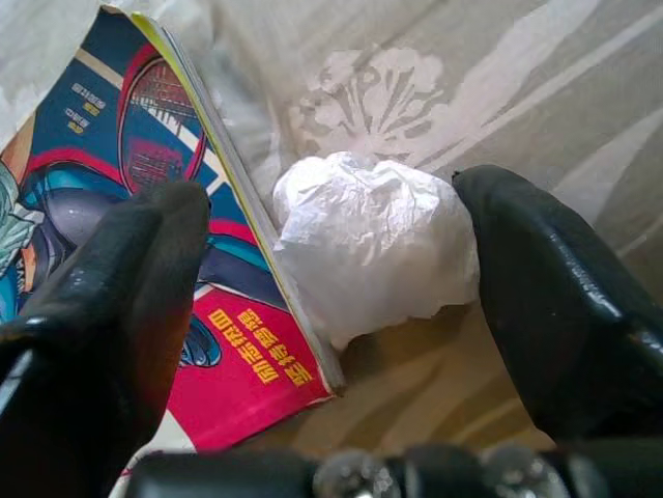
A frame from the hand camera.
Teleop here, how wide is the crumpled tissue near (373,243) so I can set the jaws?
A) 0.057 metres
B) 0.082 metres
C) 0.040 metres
C) 0.040 metres
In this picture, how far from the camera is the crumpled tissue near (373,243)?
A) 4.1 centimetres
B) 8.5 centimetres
B) 8.5 centimetres
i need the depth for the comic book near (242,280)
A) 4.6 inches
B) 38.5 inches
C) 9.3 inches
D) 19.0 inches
A) 4.6 inches
